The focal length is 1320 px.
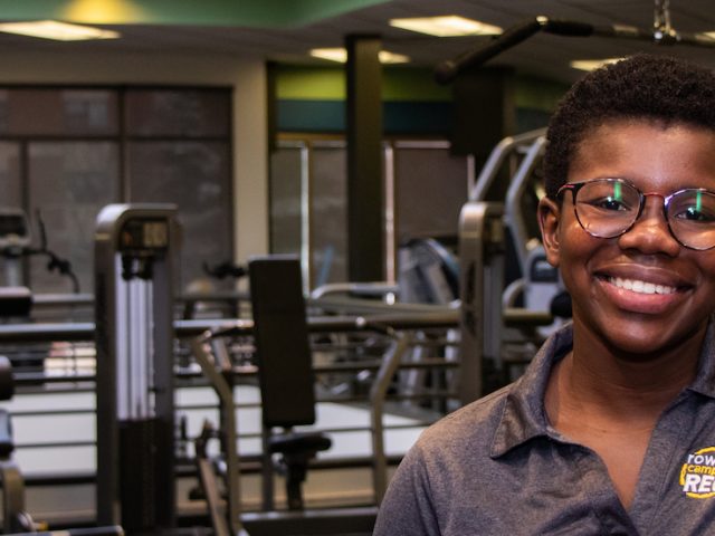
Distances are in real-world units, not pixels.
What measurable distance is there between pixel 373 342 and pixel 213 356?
1932 mm

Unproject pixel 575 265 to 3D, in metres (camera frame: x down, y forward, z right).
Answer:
(0.00, 0.97, 0.16)

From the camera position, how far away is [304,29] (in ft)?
37.7

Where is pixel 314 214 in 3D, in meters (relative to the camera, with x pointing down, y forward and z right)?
(-0.57, 14.27, -0.47)

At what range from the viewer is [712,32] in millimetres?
10438

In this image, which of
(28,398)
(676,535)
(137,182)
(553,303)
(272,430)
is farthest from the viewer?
(137,182)

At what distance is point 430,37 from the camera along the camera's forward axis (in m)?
11.7

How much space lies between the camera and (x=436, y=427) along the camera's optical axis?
997 mm

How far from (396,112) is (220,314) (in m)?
3.33

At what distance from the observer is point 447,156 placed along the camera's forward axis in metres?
14.7

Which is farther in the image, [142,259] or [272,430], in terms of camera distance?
[272,430]

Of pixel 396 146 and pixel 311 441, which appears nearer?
pixel 311 441

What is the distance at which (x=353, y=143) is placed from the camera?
11570mm

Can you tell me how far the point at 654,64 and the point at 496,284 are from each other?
337cm

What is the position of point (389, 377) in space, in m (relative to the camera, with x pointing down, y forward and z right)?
(0.36, 4.31, 0.10)

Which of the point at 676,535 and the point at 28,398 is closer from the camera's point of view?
the point at 676,535

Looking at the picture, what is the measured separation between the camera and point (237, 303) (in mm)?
11234

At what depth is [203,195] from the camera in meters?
13.7

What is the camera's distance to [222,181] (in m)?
13.7

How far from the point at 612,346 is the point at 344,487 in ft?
14.0

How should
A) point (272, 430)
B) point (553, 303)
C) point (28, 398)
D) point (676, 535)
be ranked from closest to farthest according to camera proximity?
point (676, 535) → point (553, 303) → point (272, 430) → point (28, 398)

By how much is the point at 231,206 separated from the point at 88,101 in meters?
1.80

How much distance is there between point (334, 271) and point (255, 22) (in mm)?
3957
